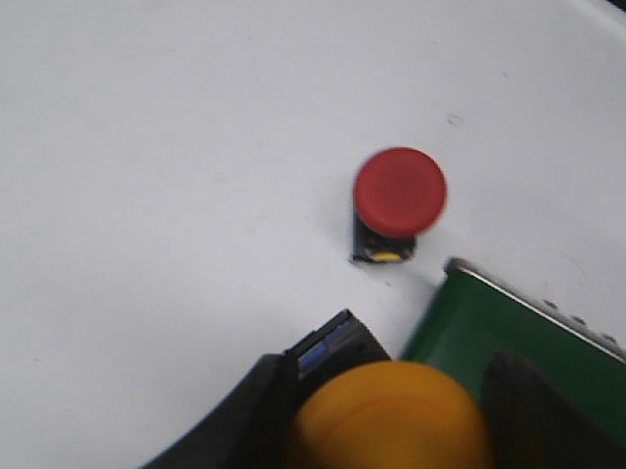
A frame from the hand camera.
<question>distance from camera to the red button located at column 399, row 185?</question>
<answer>The scene depth at the red button located at column 399, row 185 is 241 millimeters.</answer>
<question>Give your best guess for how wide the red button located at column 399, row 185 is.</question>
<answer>The real-world width of the red button located at column 399, row 185 is close to 36 millimeters.</answer>
